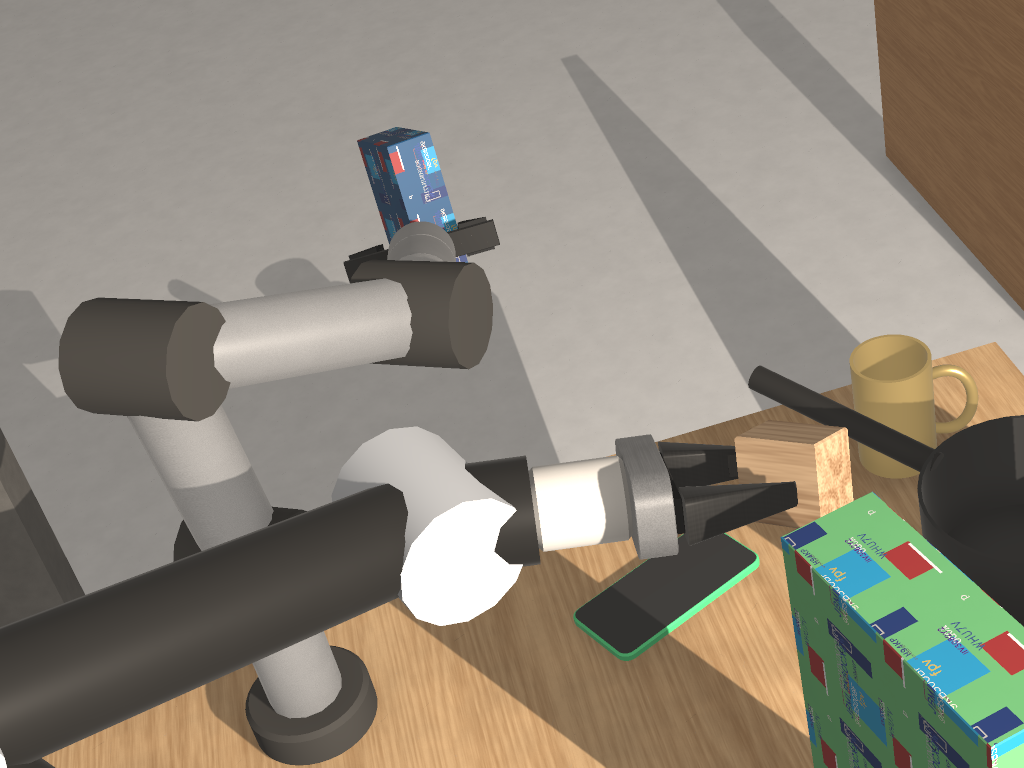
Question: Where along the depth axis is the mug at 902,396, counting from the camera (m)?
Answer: about 1.34 m

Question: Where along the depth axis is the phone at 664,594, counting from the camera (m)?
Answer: about 1.33 m

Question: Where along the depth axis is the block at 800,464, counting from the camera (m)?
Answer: about 1.03 m

